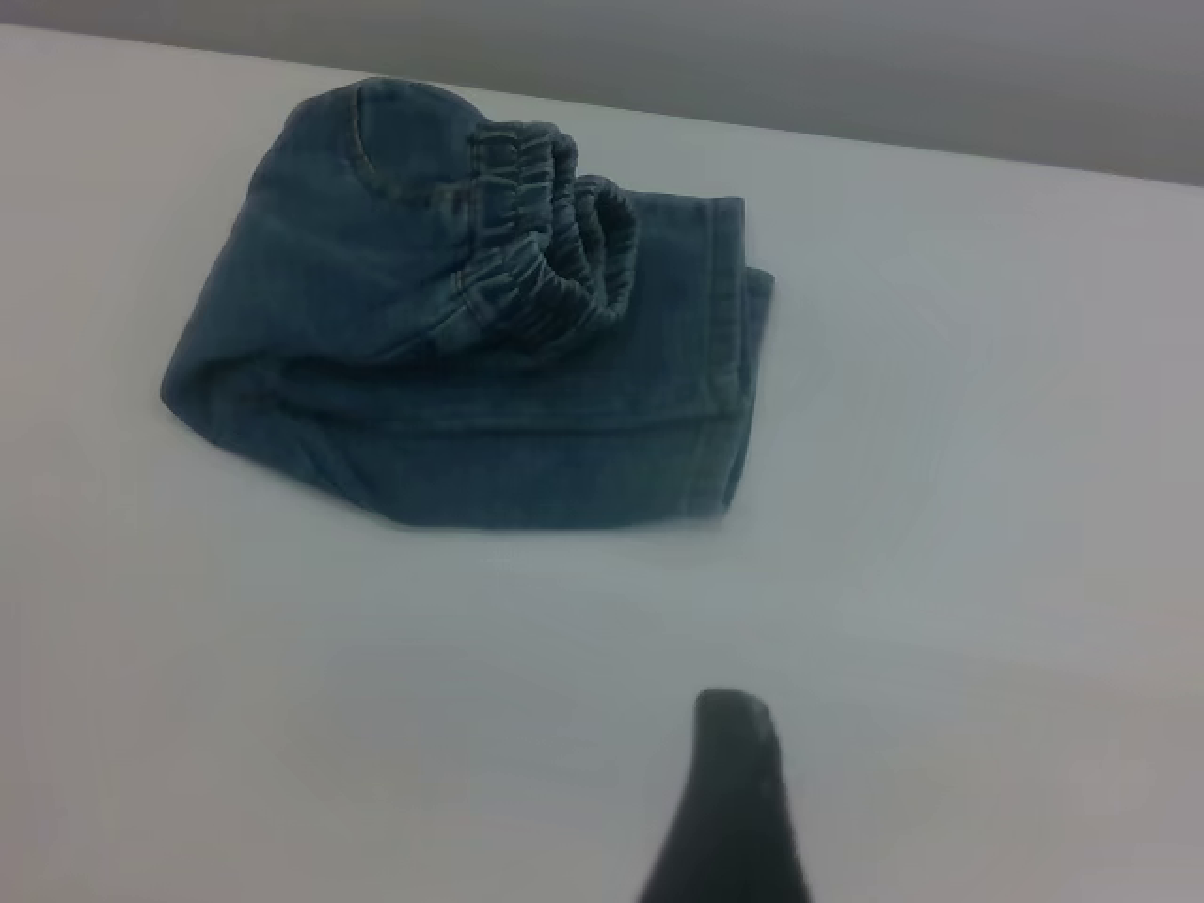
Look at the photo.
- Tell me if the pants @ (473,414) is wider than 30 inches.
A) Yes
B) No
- B
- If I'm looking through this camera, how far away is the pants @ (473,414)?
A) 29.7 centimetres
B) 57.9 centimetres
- B
